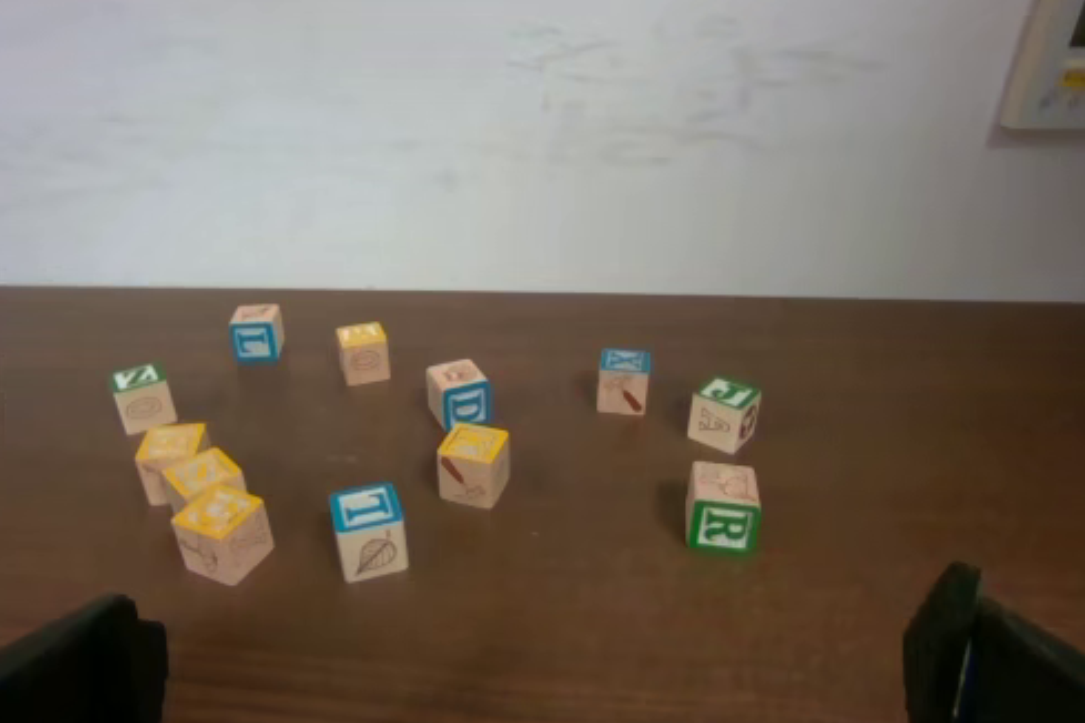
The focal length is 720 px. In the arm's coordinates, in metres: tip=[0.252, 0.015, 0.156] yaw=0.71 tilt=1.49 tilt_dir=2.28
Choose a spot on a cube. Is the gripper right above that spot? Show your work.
Cube: at (220, 524)
Going straight down, the gripper lands: below the image
Offset right in the image ≈ -0.130 m
Offset up in the image ≈ 0.185 m
Image right, in the arm's axes = (cos(yaw), sin(yaw)) = (cos(0.71), sin(0.71)) = (0.758, 0.652)
Image up, in the arm's axes = (-sin(yaw), cos(yaw)) = (-0.652, 0.758)
Move = offset right × image right + offset up × image up = -0.130 × (0.758, 0.652) + 0.185 × (-0.652, 0.758) = (-0.219, 0.055) m
Target = tip + move = (0.252, 0.015) + (-0.219, 0.055) = (0.033, 0.070) m
Distance to move = √((-0.219)² + 0.055²) = 0.226 m
Lined up (within 0.02 m)? 0.226 ≥ 0.02, so no
